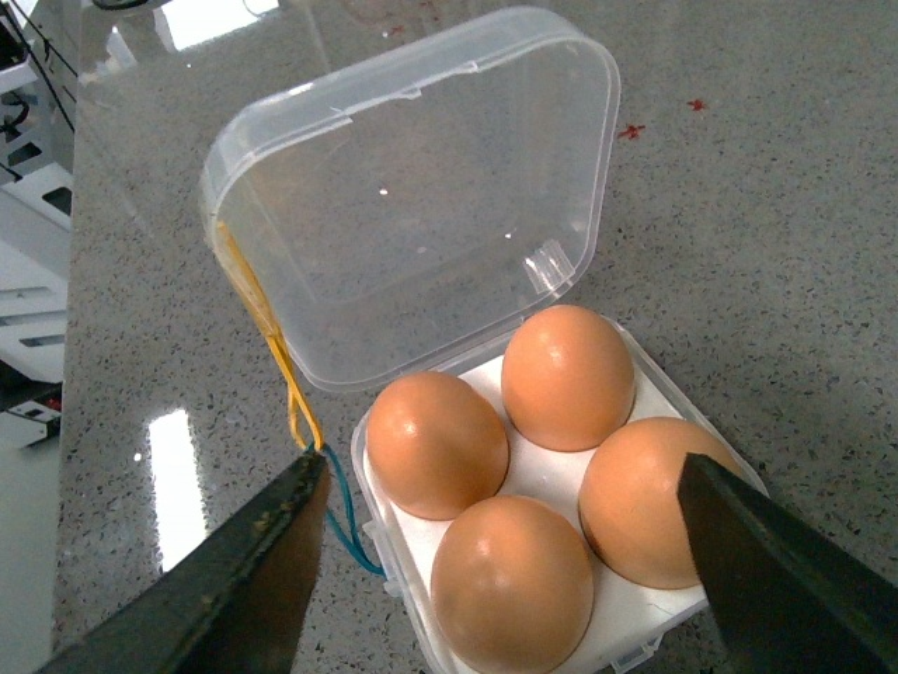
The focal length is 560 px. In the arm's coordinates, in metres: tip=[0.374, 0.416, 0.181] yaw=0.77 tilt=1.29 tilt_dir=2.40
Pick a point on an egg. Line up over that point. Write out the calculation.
Egg: at (512, 572)
Where the gripper would land: (515, 566)
Offset right in the picture: about -0.001 m
Offset up in the picture: about -0.001 m
Picture right, in the arm's axes = (cos(yaw), sin(yaw)) = (cos(0.77), sin(0.77)) = (0.718, 0.696)
Picture up, in the arm's axes = (-sin(yaw), cos(yaw)) = (-0.696, 0.718)
Move = offset right * picture right + offset up * picture up = -0.001 * (0.718, 0.696) + (-0.001) * (-0.696, 0.718) = (0.000, -0.001) m
Goal = tip + move = (0.374, 0.416) + (0.000, -0.001) = (0.374, 0.415) m
Length of the move = sqrt(0.000^2 + (-0.001)^2) = 0.001 m
Already lined up (within 0.02 m)? 0.001 < 0.02, so yes
